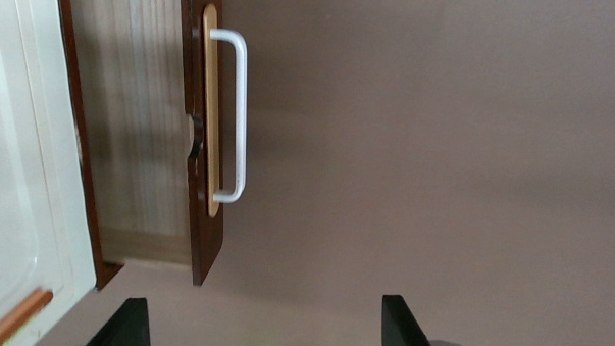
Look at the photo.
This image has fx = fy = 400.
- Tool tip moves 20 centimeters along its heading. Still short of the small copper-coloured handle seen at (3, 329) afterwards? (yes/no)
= no
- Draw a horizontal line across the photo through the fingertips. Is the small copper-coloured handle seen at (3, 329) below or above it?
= below
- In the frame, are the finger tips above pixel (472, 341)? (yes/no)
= yes
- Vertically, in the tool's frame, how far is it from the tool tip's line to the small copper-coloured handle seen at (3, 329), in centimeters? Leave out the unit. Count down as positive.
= 9.4
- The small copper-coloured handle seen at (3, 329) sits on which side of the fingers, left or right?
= left
